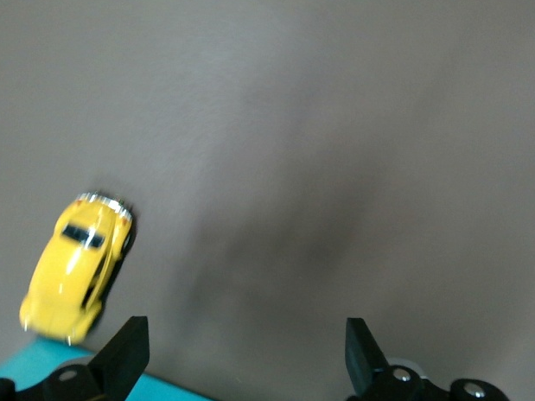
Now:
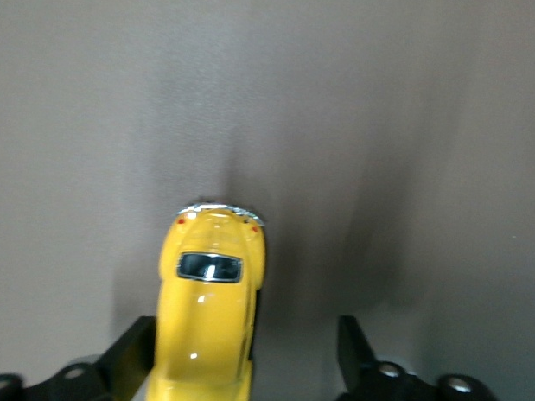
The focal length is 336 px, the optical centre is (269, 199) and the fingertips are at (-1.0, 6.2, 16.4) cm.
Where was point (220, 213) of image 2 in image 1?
[106, 204]
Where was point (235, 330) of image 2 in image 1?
[86, 278]
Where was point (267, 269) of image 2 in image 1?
[129, 249]
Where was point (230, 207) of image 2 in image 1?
[114, 202]
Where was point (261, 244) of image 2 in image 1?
[125, 231]
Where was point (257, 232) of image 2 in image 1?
[126, 223]
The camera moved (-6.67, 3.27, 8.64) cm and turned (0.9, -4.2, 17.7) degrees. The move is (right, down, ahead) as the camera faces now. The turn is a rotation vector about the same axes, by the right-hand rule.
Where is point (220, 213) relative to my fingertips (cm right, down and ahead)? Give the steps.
In image 1: (106, 204)
Lens distortion: small
Corrected for the turn = (106, 204) rotated by (-0.9, 4.2, -17.7) degrees = (144, 253)
Disparity in x = 144 - 220 = -76 px
Pixels from centre = 144 - 269 = -125 px
Depth = (focal length × move right - pixels from centre × move ahead) / disparity = (336 × (-6.67) - (-125) × 8.64) / (-76) = (-2241.12 - (-1080)) / (-76) = -1161.12 / (-76) = 15.3 cm
Right of the camera = (x - centre x) × depth / focal length = (220 - 269) × 15.3 / 336 = -2.2 cm
Down from the camera = (y - centre y) × depth / focal length = (213 - 199) × 15.3 / 336 = 0.6 cm
Offset = (right, down, depth) - fingertips = (-2.2, 0.6, 15.3) - (-1.0, 6.2, 16.4) = (-1.2, -5.6, -1.1) cm
Between the fingers? no
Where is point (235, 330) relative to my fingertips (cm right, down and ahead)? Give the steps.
In image 1: (86, 278)
Lens distortion: small
Corrected for the turn = (86, 278) rotated by (-0.9, 4.2, -17.7) degrees = (148, 328)
Disparity in x = 148 - 235 = -87 px
Pixels from centre = 148 - 269 = -121 px
Depth = (focal length × move right - pixels from centre × move ahead) / disparity = (336 × (-6.67) - (-121) × 8.64) / (-87) = (-2241.12 - (-1045.44)) / (-87) = -1195.68 / (-87) = 13.7 cm
Right of the camera = (x - centre x) × depth / focal length = (235 - 269) × 13.7 / 336 = -1.4 cm
Down from the camera = (y - centre y) × depth / focal length = (330 - 199) × 13.7 / 336 = 5.3 cm
Offset = (right, down, depth) - fingertips = (-1.4, 5.3, 13.7) - (-1.0, 6.2, 16.4) = (-0.4, -0.9, -2.7) cm
Between the fingers? maybe
